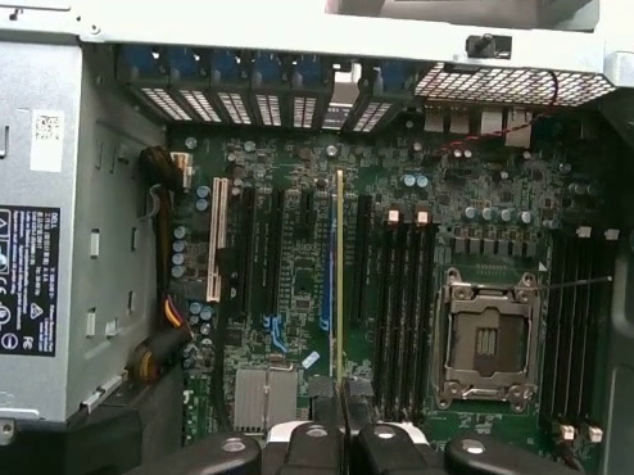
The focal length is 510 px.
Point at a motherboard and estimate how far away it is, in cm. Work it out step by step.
Location: (428, 266)
Edges: (171, 288), (609, 294)
Size in the image = sqrt((609 - 171)^2 + (294 - 288)^2) = 438 px
Actual size ≈ 31.6 cm
Distance from the camera = focal length * actual size / size in the image = 510 * 31.6 / 438 = 36.8 cm
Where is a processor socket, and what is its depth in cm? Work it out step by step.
Location: (488, 324)
Edges: (483, 400), (490, 286)
Size in the image = sqrt((490 - 483)^2 + (400 - 286)^2) = 114 px
Actual size ≈ 8.2 cm
Distance from the camera = focal length * actual size / size in the image = 510 * 8.2 / 114 = 36.7 cm
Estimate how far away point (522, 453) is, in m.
0.10
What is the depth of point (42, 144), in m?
0.21
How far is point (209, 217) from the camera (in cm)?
35.5
